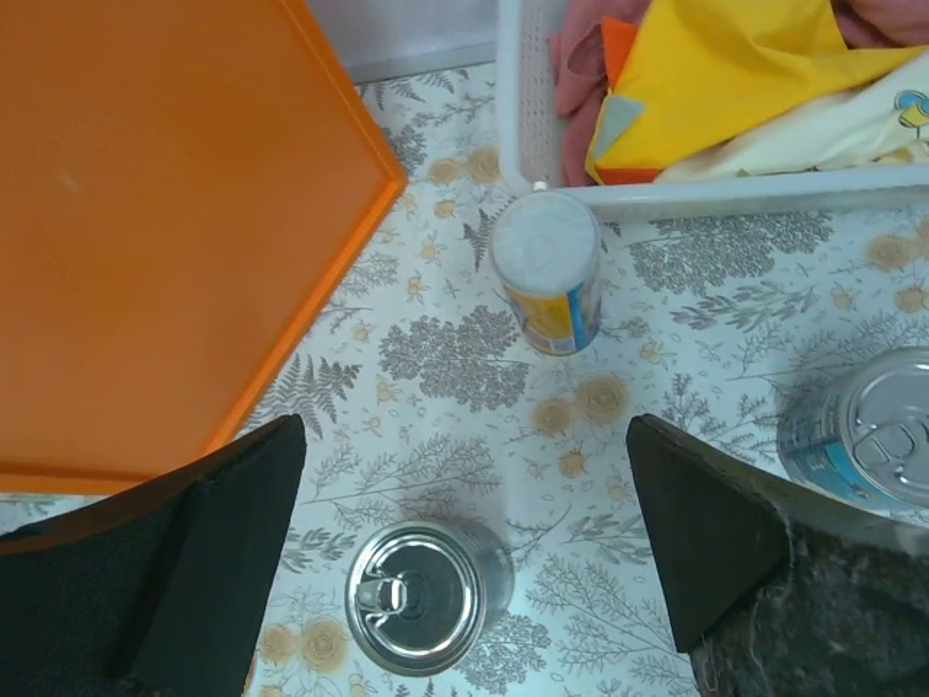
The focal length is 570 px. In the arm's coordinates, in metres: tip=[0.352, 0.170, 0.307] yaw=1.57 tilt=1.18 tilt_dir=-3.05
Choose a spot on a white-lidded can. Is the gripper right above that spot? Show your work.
White-lidded can: pixel (545, 283)
Where the gripper would land: (561, 491)
Gap right in the picture ≈ 0.008 m, after correcting for the viewing angle (in raw pixels, the point is left of the landing spot)
Gap up in the picture ≈ 0.107 m
Picture right, in the arm's axes = (cos(yaw), sin(yaw)) = (cos(1.57), sin(1.57)) = (0.001, 1.000)
Picture up, in the arm's axes = (-sin(yaw), cos(yaw)) = (-1.000, 0.001)
Move = gap right × picture right + gap up × picture up = 0.008 × (0.001, 1.000) + 0.107 × (-1.000, 0.001) = (-0.107, 0.008) m
New position = tip + move = (0.352, 0.170) + (-0.107, 0.008) = (0.245, 0.178) m
Length of the move = √((-0.107)² + 0.008²) = 0.107 m
Lined up (within 0.02 m)? 0.107 ≥ 0.02, so no
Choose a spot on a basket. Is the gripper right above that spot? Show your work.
Basket: pixel (511, 87)
Where the gripper would land: (561, 491)
Gap right in the picture ≈ -0.013 m
Gap up in the picture ≈ 0.277 m
Picture right, in the arm's axes = (cos(yaw), sin(yaw)) = (cos(1.57), sin(1.57)) = (0.001, 1.000)
Picture up, in the arm's axes = (-sin(yaw), cos(yaw)) = (-1.000, 0.001)
Move = gap right × picture right + gap up × picture up = -0.013 × (0.001, 1.000) + 0.277 × (-1.000, 0.001) = (-0.277, -0.013) m
New position = tip + move = (0.352, 0.170) + (-0.277, -0.013) = (0.075, 0.157) m
Length of the move = √((-0.277)² + (-0.013)²) = 0.277 m
Lined up (within 0.02 m)? 0.277 ≥ 0.02, so no
